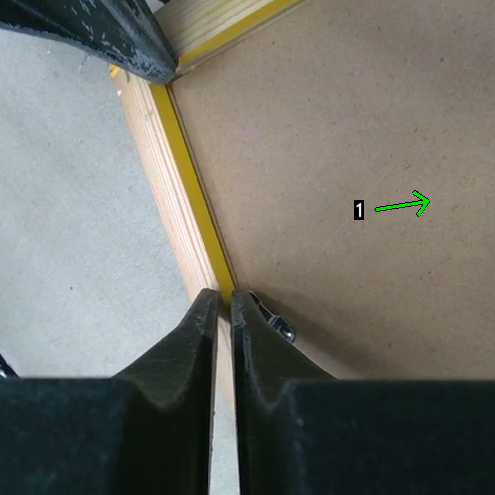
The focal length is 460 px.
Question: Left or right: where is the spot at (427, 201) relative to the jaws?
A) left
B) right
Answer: B

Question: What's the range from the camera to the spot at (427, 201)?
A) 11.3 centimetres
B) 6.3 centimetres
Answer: A

